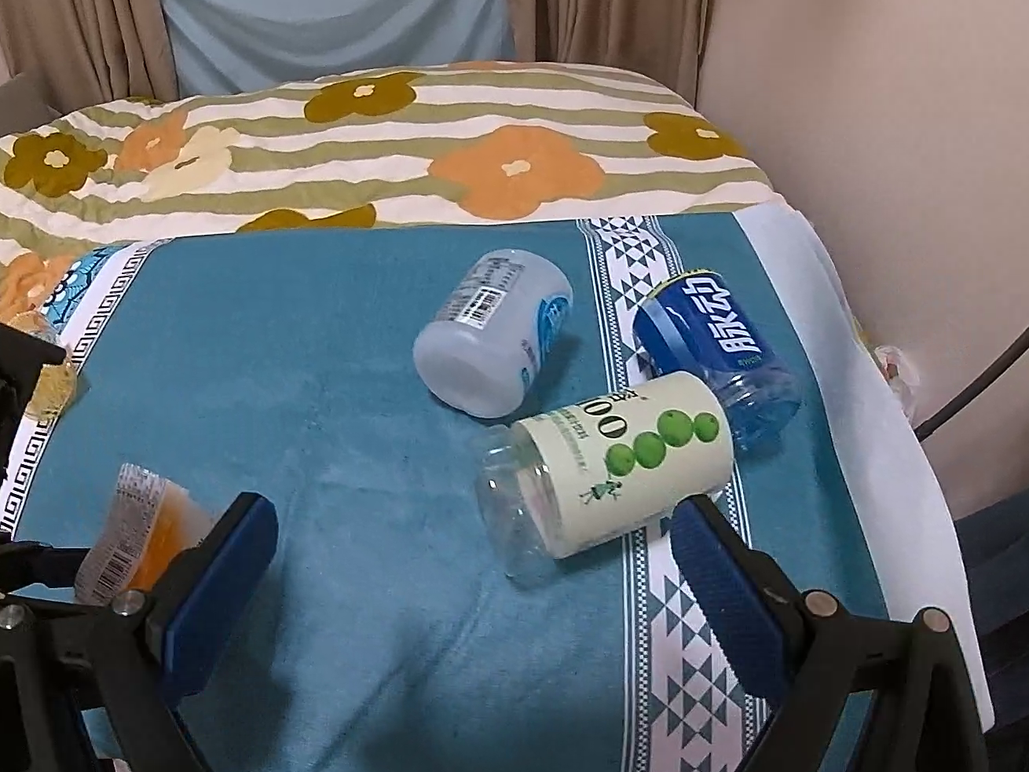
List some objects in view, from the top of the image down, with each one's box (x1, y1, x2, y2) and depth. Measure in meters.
- translucent white bottle: [413, 249, 572, 419]; 0.218 m
- blue plastic bottle: [633, 270, 802, 452]; 0.219 m

